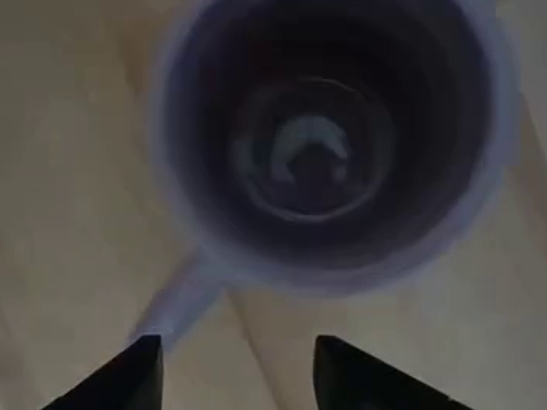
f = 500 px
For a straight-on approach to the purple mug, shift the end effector 4.0 cm to the right and 5.3 cm up.
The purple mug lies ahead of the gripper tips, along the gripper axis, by 10.7 cm.
